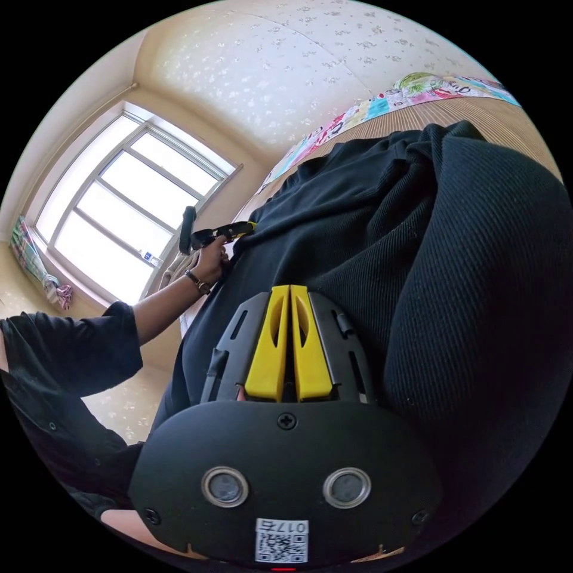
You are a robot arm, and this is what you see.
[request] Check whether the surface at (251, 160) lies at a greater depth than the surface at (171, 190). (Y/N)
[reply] Y
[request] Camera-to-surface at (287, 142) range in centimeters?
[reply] 129 cm
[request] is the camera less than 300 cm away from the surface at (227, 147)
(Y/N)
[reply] Y
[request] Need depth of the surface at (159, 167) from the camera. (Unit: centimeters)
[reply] 120 cm
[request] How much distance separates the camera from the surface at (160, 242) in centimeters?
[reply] 140 cm
